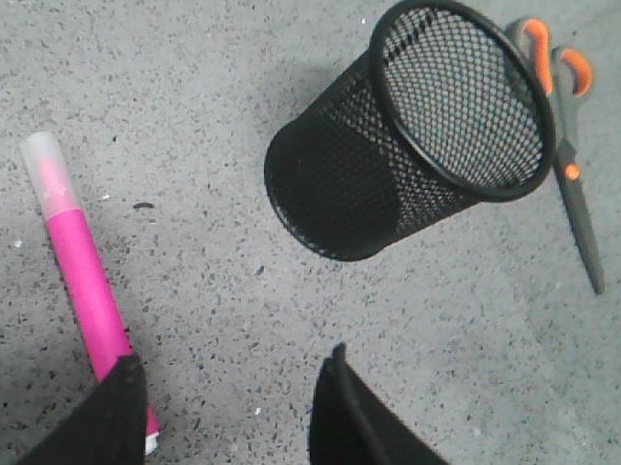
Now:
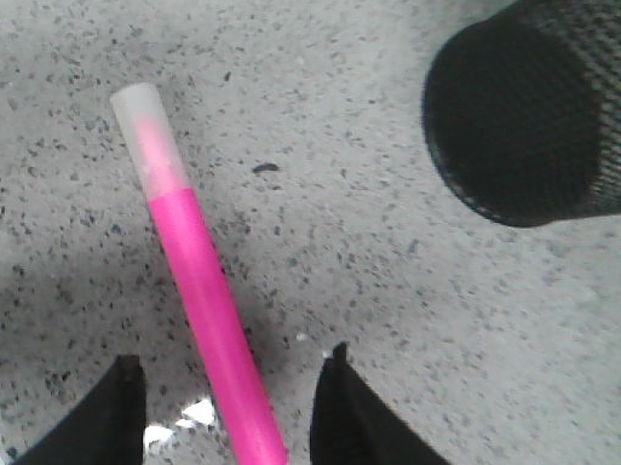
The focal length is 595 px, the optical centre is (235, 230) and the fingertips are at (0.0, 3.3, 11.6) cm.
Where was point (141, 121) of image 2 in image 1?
[43, 159]
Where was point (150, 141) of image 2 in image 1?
[50, 173]
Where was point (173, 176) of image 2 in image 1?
[67, 199]
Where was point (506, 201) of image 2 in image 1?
[329, 240]
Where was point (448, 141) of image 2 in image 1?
[282, 195]
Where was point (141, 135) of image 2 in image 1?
[42, 169]
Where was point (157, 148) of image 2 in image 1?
[55, 179]
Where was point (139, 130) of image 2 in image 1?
[41, 165]
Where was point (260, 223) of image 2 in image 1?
[138, 246]
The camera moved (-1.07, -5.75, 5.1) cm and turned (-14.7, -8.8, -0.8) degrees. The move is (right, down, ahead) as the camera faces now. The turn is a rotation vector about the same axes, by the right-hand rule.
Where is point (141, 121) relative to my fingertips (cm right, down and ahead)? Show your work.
In image 1: (43, 159)
Lens distortion: small
Without the rotation = (43, 159) rotated by (14.7, 8.8, 0.8) degrees = (133, -1)
Disparity in y = -1 − 121 = -122 px
Pixels from centre = -1 − 230 = -231 px
Depth = (focal length × move down − pixels from centre × move ahead) ÷ disparity = (595 × (-5.75) − (-231) × 5.1) ÷ (-122) = (-3421.25 − (-1178.1)) ÷ (-122) = -2243.15 ÷ (-122) = 18.4 cm
Right of the camera = (x − centre x) × depth ÷ focal length = (141 − 235) × 18.4 ÷ 595 = -2.9 cm
Down from the camera = (y − centre y) × depth ÷ focal length = (121 − 230) × 18.4 ÷ 595 = -3.4 cm
From the fingertips = (right, down, depth) − fingertips = (-2.9, -3.4, 18.4) − (0.0, 3.3, 11.6) = (-2.9, -6.7, 6.8) cm
Is that point where the fingertips would close? no
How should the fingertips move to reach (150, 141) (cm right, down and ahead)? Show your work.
In image 1: (50, 173)
Lens distortion: small
Without the rotation = (50, 173) rotated by (14.7, 8.8, 0.8) degrees = (141, 14)
Disparity in y = 14 − 141 = -127 px
Pixels from centre = 14 − 230 = -216 px
Depth = (focal length × move down − pixels from centre × move ahead) ÷ disparity = (595 × (-5.75) − (-216) × 5.1) ÷ (-127) = (-3421.25 − (-1101.6)) ÷ (-127) = -2319.65 ÷ (-127) = 18.3 cm
Right of the camera = (x − centre x) × depth ÷ focal length = (150 − 235) × 18.3 ÷ 595 = -2.6 cm
Down from the camera = (y − centre y) × depth ÷ focal length = (141 − 230) × 18.3 ÷ 595 = -2.7 cm
From the fingertips = (right, down, depth) − fingertips = (-2.6, -2.7, 18.3) − (0.0, 3.3, 11.6) = (-2.6, -6.0, 6.7) cm
Is that point where the fingertips would close? no
